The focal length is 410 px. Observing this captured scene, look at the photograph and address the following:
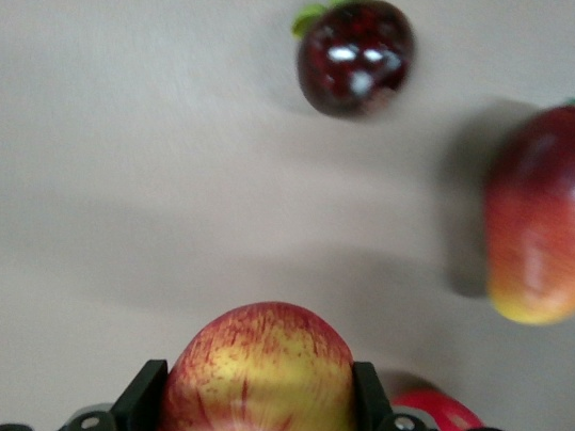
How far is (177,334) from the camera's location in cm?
30.2

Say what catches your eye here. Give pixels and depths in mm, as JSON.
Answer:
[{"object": "apple", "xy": [255, 384], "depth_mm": 120}, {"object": "mango-like fruit", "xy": [554, 224], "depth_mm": 204}]

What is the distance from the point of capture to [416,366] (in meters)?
0.289

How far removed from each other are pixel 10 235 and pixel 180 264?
0.129 m

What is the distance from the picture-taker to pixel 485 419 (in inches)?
11.57

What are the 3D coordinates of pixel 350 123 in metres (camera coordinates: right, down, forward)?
(0.038, -0.056, 0.256)

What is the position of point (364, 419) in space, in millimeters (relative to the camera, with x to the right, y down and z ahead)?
(23, 62, 123)

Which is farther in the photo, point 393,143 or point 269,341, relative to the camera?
point 393,143

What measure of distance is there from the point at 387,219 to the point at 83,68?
216 millimetres

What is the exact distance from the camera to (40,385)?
327mm

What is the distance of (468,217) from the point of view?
262 mm

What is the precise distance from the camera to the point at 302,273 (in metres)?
0.281

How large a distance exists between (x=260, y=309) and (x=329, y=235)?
0.132m

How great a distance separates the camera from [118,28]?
25.7cm

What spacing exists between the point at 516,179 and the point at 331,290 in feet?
0.433

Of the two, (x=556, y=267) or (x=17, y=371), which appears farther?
(x=17, y=371)

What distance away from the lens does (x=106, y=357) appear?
0.314 m
